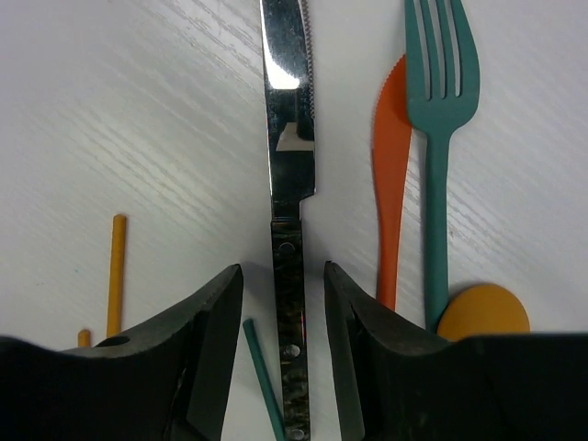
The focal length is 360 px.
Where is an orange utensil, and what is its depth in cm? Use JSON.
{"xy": [392, 129], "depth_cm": 12.9}
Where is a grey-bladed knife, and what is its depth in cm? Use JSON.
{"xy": [287, 57], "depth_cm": 12.3}
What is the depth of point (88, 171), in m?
0.142
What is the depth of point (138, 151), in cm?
13.8
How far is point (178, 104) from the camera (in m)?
0.132
